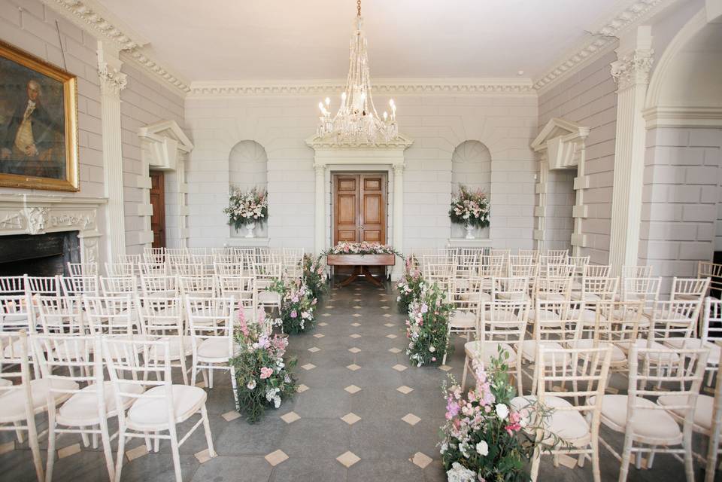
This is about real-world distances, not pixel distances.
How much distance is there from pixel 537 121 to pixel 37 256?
934cm

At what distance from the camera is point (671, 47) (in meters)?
4.83

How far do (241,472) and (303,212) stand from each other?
6.98 m

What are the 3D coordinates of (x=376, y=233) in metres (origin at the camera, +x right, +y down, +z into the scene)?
(0.39, -0.20, 9.56)

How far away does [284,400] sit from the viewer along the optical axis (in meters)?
3.29

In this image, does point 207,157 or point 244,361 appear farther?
point 207,157

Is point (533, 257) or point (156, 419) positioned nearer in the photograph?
point (156, 419)

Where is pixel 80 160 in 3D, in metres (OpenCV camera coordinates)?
(-4.04, -1.17, 5.46)

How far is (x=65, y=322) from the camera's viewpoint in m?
4.21

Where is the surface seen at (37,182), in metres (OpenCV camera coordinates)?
(-4.00, -0.72, 4.68)

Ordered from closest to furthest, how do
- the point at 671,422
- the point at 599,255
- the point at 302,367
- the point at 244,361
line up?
the point at 671,422, the point at 244,361, the point at 302,367, the point at 599,255

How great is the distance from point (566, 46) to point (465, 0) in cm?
262

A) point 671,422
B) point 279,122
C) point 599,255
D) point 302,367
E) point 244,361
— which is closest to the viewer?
point 671,422

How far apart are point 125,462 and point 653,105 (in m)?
6.89

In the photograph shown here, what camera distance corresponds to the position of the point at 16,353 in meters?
3.01

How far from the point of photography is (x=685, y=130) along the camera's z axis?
5086mm

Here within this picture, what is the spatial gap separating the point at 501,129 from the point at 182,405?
8.42 m

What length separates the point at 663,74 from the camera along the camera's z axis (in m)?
5.00

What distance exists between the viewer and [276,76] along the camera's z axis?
8.27 m

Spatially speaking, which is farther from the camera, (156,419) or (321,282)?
(321,282)

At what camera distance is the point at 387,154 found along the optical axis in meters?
8.70

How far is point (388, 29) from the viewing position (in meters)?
6.05

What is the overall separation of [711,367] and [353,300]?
4.97 metres
